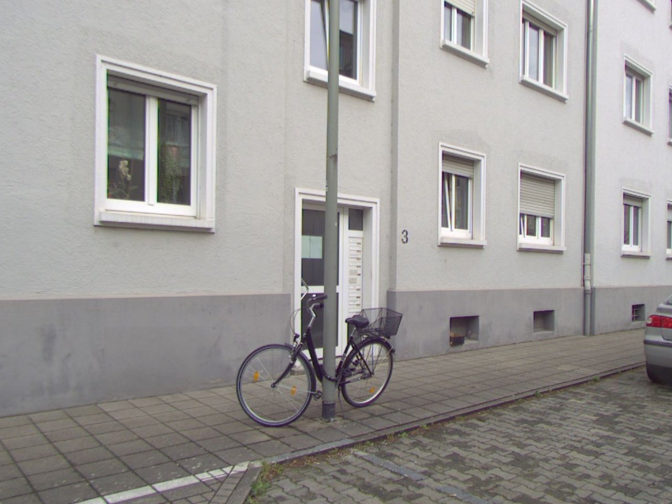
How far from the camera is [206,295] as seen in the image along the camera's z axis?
6147 millimetres

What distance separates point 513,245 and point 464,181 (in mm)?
1534

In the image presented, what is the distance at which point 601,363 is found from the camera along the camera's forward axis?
8427 millimetres

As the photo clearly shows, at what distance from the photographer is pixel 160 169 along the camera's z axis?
249 inches

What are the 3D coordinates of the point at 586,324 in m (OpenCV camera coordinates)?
(5.51, 1.54, 12.06)

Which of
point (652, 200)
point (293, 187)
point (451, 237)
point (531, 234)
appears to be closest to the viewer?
point (293, 187)

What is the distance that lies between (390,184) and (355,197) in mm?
762

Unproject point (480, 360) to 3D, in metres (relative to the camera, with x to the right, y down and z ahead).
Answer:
(2.16, 1.57, 8.20)

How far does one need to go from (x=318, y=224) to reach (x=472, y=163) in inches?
140

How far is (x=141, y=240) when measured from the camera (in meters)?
5.75

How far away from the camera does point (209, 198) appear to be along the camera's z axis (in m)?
6.28

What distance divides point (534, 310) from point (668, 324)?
12.4 ft

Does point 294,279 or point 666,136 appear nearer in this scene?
point 294,279

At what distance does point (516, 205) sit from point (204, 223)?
650 cm

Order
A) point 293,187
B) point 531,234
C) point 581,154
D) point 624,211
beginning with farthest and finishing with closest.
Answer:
1. point 624,211
2. point 581,154
3. point 531,234
4. point 293,187

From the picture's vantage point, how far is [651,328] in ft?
23.3

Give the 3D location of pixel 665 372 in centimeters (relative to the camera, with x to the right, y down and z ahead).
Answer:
(444, 156, 736)

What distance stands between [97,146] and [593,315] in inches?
418

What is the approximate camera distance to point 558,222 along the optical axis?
38.5 ft

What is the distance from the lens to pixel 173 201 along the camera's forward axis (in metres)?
6.58

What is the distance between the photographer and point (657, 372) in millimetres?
7455

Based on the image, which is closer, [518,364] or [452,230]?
[518,364]
